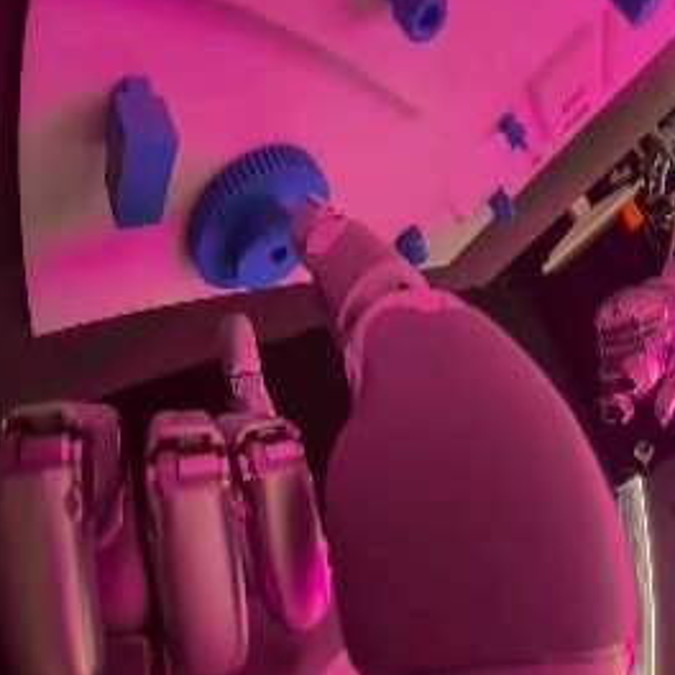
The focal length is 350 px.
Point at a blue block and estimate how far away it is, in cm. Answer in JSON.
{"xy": [141, 149], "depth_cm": 5.9}
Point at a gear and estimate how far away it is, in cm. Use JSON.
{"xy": [259, 213], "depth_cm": 11.6}
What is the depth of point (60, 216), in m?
0.080
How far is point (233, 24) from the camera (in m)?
0.069
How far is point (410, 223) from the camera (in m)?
0.235
